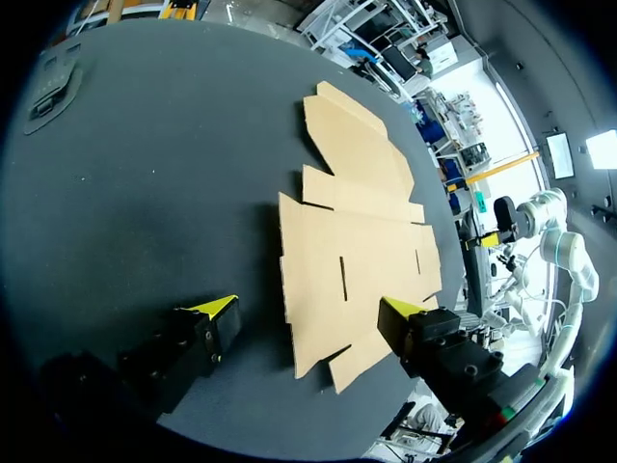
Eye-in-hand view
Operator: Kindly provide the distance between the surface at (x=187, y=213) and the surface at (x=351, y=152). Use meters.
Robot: 0.213
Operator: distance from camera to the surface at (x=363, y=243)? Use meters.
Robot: 0.222
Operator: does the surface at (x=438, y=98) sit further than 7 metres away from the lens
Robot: No.
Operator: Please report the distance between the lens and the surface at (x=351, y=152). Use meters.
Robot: 0.256
